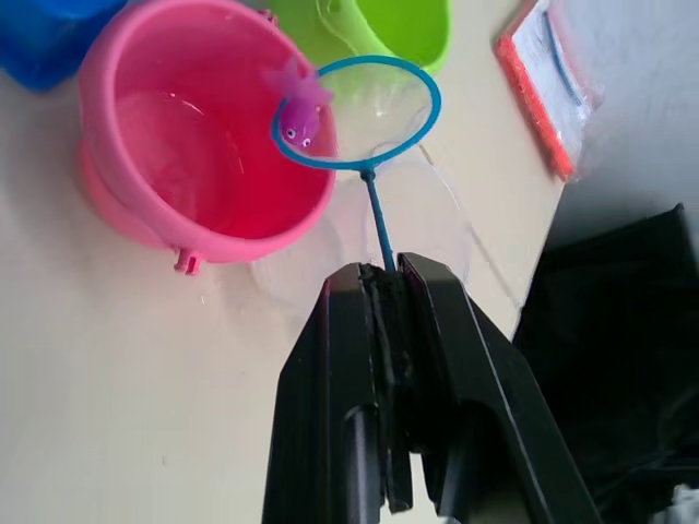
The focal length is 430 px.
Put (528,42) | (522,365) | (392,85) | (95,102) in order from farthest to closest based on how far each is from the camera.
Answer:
1. (528,42)
2. (392,85)
3. (95,102)
4. (522,365)

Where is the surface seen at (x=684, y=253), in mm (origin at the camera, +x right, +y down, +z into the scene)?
(613, -6, 768)

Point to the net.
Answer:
(359, 109)

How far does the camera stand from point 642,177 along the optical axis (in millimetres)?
798

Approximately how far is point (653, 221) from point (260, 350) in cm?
82.5

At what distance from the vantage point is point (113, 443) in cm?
21.1

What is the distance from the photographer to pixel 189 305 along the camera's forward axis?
0.241 metres

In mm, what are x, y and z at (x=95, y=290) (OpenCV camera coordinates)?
(-127, 17, 211)

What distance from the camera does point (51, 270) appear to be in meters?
0.201

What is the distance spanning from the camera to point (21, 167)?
0.643ft

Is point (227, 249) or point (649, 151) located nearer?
point (227, 249)

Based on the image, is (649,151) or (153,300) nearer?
(153,300)

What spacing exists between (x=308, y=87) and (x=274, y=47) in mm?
30

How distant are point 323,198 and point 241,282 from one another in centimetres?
9.3

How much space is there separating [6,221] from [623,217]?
985 mm

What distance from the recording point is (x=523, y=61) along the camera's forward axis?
0.547 metres

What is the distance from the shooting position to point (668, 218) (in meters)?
0.772

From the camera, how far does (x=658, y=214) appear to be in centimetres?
83.4
